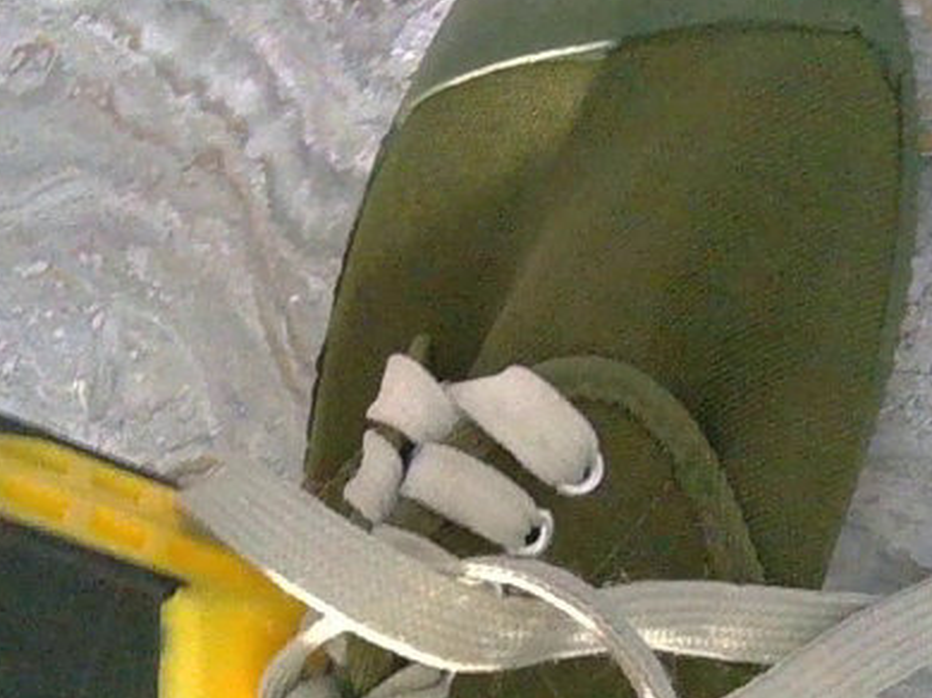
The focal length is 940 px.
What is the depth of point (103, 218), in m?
0.260
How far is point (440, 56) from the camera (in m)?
0.169
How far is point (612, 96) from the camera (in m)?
0.150
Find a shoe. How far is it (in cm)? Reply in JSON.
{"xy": [641, 197], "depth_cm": 14.2}
